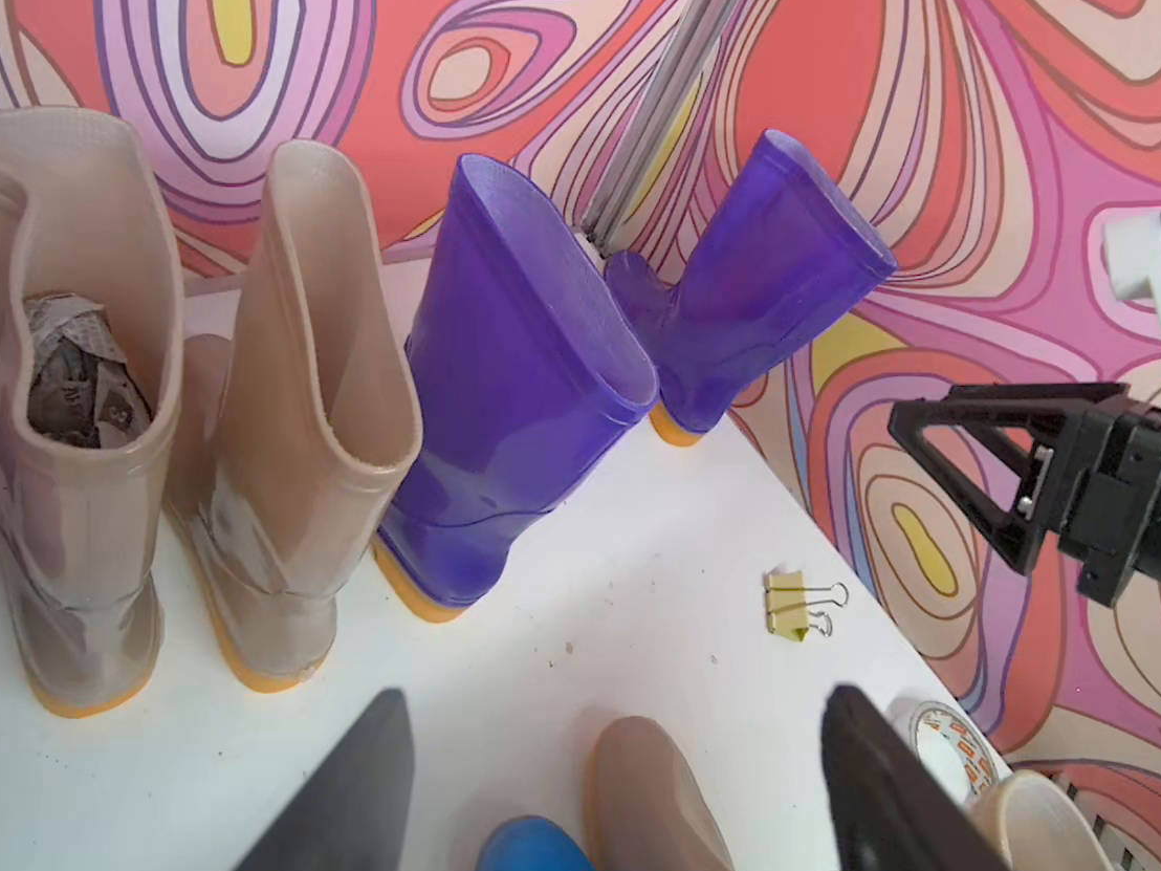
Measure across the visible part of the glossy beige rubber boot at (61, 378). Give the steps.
True size ≈ 28.3 cm
Opposite edges: (56, 109), (69, 715)
Size in the image = √((69 - 56)² + (715 - 109)²) = 606 px
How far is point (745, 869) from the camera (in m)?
0.475
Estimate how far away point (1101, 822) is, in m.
0.640
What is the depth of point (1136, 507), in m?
0.263
